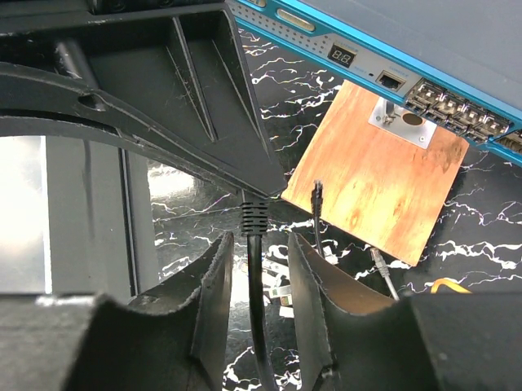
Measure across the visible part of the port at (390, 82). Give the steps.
Real span: about 1.5 cm
Opposite edges: (379, 76), (400, 87)
Span in the image = sqrt((400 - 379)^2 + (87 - 76)^2) = 24 px
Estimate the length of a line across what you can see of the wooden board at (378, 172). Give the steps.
Real span: about 22.0 cm
Opposite edges: (313, 139), (442, 204)
Span in the image = sqrt((442 - 313)^2 + (204 - 139)^2) = 144 px
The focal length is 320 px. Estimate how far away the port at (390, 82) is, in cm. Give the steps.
Depth = focal length * real span / span in the image = 320 * 1.5 / 24 = 20.0 cm
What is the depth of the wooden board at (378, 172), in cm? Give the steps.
Depth = focal length * real span / span in the image = 320 * 22.0 / 144 = 48.9 cm
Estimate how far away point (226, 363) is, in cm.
45.2
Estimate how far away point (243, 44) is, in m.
0.556
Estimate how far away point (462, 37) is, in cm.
18.5
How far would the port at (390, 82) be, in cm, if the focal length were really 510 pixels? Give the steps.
Depth = focal length * real span / span in the image = 510 * 1.5 / 24 = 31.9 cm
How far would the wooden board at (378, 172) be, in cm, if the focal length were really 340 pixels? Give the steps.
Depth = focal length * real span / span in the image = 340 * 22.0 / 144 = 51.9 cm
